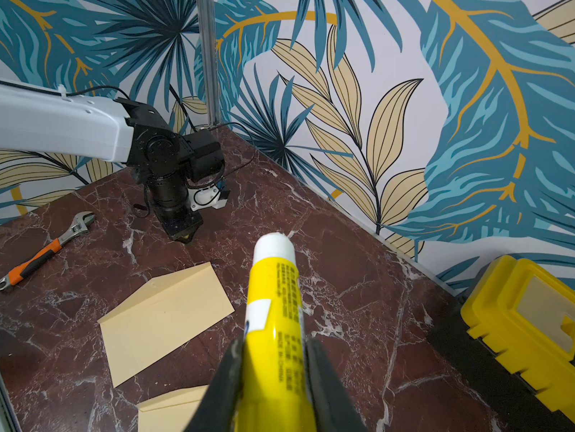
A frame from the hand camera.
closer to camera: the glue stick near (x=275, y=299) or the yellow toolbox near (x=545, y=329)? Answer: the glue stick
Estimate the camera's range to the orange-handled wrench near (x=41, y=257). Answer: ~465 millimeters
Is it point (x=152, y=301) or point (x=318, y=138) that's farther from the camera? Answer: point (x=318, y=138)
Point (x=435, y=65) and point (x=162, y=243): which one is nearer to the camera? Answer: point (x=435, y=65)
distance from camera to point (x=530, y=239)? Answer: ~479 millimeters
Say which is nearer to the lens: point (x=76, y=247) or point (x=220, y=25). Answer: point (x=76, y=247)
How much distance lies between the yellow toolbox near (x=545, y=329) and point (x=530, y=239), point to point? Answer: ~173 millimeters
